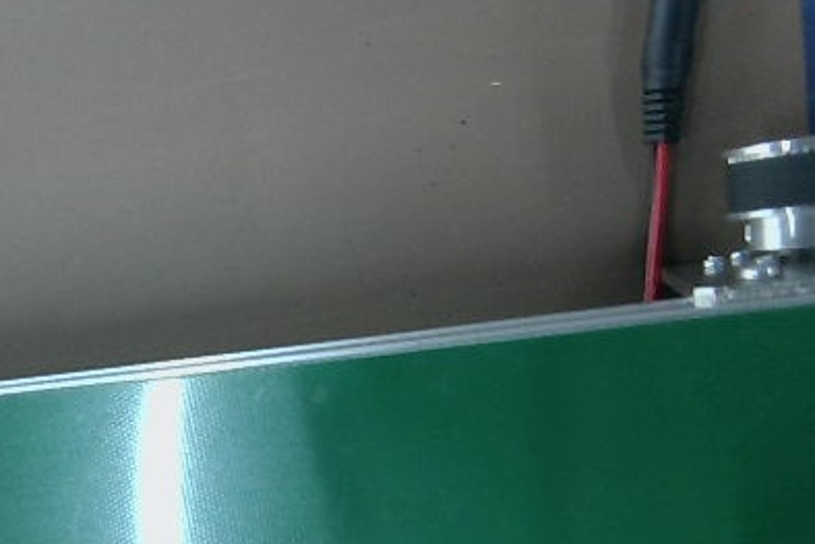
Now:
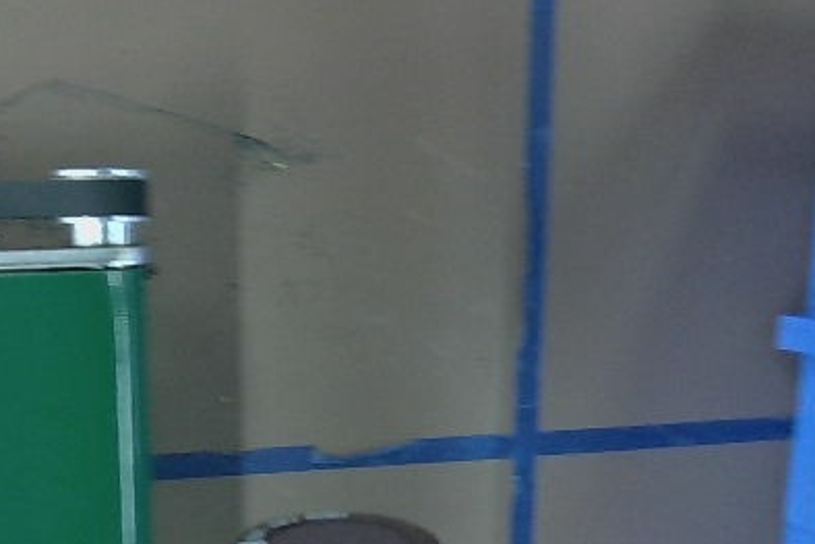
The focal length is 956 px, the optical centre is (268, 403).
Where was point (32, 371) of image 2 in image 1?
out of view
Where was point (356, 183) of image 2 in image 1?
out of view
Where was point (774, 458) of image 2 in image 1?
out of view
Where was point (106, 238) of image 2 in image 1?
out of view
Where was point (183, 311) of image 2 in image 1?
out of view
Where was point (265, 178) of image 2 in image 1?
out of view
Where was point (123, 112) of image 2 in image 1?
out of view
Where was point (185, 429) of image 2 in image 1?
out of view
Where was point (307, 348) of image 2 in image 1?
out of view
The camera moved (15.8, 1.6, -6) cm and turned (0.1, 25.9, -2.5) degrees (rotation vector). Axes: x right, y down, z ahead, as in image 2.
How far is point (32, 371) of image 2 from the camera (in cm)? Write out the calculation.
Match in image 1: out of view, so can't triangulate
Depth by eye ≈ 26.8 cm
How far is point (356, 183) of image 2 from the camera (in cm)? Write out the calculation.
Match in image 1: out of view, so can't triangulate
Depth by eye ≈ 33.9 cm
